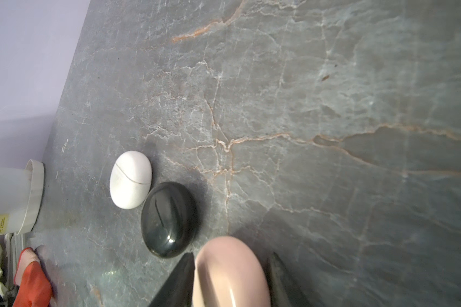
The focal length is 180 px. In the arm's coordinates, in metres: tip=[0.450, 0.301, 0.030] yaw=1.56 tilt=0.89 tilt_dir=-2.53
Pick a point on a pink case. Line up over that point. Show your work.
Pink case: at (230, 284)
Spot straight below the gripper: (227, 263)
Error right in the picture ~ 0.010 m
Error up in the picture ~ -0.003 m
Picture right, in the arm's axes = (cos(yaw), sin(yaw)) = (cos(1.56), sin(1.56)) = (0.011, 1.000)
Picture up, in the arm's axes = (-sin(yaw), cos(yaw)) = (-1.000, 0.011)
Move = error right * picture right + error up * picture up = 0.010 * (0.011, 1.000) + (-0.003) * (-1.000, 0.011) = (0.003, 0.010) m
Target = tip + move = (0.450, 0.301) + (0.003, 0.010) = (0.453, 0.311) m
Length of the move = sqrt(0.003**2 + 0.010**2) = 0.010 m
Already lined up (within 0.02 m)? 0.010 < 0.02, so yes
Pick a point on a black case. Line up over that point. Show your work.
Black case: at (168, 219)
Spot straight below the gripper: (227, 263)
Error right in the picture ~ -0.046 m
Error up in the picture ~ 0.018 m
Picture right, in the arm's axes = (cos(yaw), sin(yaw)) = (cos(1.56), sin(1.56)) = (0.011, 1.000)
Picture up, in the arm's axes = (-sin(yaw), cos(yaw)) = (-1.000, 0.011)
Move = error right * picture right + error up * picture up = -0.046 * (0.011, 1.000) + 0.018 * (-1.000, 0.011) = (-0.019, -0.046) m
Target = tip + move = (0.450, 0.301) + (-0.019, -0.046) = (0.431, 0.255) m
Length of the move = sqrt((-0.019)**2 + (-0.046)**2) = 0.050 m
Already lined up (within 0.02 m)? 0.050 >= 0.02, so no
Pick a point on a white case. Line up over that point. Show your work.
White case: at (130, 179)
Spot straight below the gripper: (227, 263)
Error right in the picture ~ -0.099 m
Error up in the picture ~ 0.046 m
Picture right, in the arm's axes = (cos(yaw), sin(yaw)) = (cos(1.56), sin(1.56)) = (0.011, 1.000)
Picture up, in the arm's axes = (-sin(yaw), cos(yaw)) = (-1.000, 0.011)
Move = error right * picture right + error up * picture up = -0.099 * (0.011, 1.000) + 0.046 * (-1.000, 0.011) = (-0.047, -0.098) m
Target = tip + move = (0.450, 0.301) + (-0.047, -0.098) = (0.403, 0.203) m
Length of the move = sqrt((-0.047)**2 + (-0.098)**2) = 0.109 m
Already lined up (within 0.02 m)? 0.109 >= 0.02, so no
